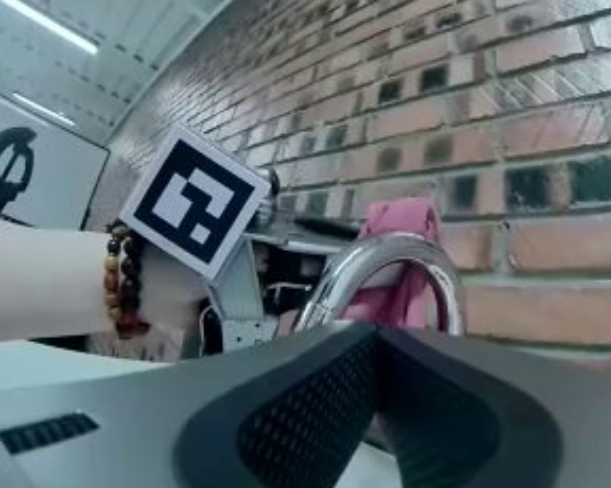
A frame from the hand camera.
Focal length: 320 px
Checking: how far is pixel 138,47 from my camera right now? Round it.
Its depth is about 292 centimeters.
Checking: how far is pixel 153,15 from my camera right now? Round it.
Its depth is about 239 centimeters.
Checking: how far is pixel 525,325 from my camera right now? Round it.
Its depth is about 25 centimeters.
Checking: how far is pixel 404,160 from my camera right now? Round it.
Its depth is about 40 centimeters.
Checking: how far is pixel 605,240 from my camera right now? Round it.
Its depth is about 21 centimeters.
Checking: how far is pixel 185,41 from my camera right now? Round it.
Its depth is about 222 centimeters.
